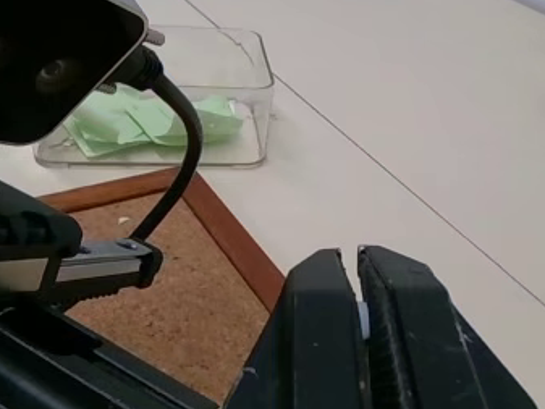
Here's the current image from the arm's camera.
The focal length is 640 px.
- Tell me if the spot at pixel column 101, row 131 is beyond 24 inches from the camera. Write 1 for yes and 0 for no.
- 0
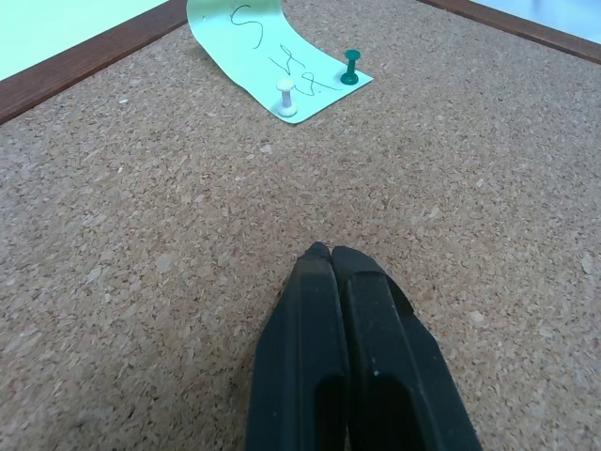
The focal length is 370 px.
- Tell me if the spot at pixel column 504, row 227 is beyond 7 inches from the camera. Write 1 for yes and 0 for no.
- 0
